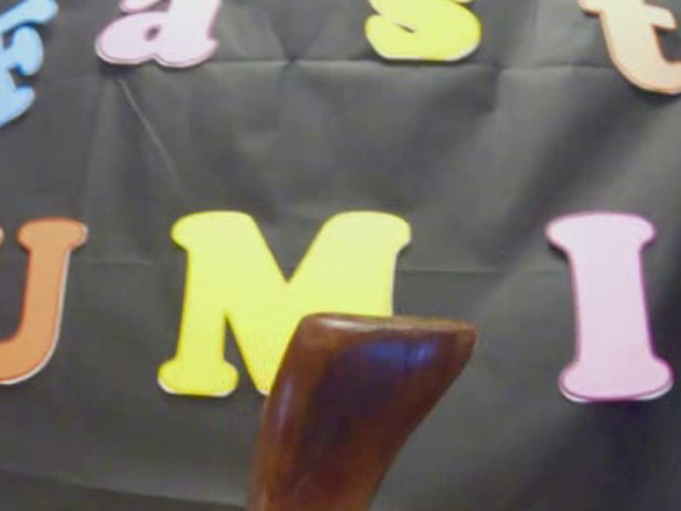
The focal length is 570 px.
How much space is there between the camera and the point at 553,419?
0.705 meters

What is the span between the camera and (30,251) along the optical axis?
773 millimetres

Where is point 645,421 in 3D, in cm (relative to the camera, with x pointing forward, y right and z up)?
(69.0, 45.2, -25.4)

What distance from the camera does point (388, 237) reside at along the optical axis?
816 mm

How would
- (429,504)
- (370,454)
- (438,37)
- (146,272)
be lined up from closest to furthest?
(370,454) → (429,504) → (146,272) → (438,37)

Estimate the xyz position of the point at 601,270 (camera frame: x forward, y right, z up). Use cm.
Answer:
(75.9, 38.6, -1.4)

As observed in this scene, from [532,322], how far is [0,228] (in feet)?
2.719

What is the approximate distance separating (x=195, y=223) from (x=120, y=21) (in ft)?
1.615

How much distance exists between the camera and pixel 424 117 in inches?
33.93

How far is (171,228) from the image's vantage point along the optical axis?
818 millimetres

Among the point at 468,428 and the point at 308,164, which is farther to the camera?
the point at 308,164

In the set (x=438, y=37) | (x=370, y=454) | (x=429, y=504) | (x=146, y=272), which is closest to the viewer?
(x=370, y=454)

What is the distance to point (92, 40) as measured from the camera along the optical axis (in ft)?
2.921

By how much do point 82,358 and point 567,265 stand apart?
732 mm

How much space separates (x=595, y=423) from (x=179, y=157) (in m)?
0.773

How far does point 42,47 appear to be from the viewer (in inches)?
34.25

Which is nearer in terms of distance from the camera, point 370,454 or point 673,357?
point 370,454

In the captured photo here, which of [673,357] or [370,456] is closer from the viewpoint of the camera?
[370,456]

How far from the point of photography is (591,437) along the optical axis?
693 millimetres

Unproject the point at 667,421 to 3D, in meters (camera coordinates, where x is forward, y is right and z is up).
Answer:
(0.685, 0.493, -0.256)

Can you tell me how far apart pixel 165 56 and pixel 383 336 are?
3.142 ft

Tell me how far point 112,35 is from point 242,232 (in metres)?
0.507

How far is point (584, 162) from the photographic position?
816 millimetres
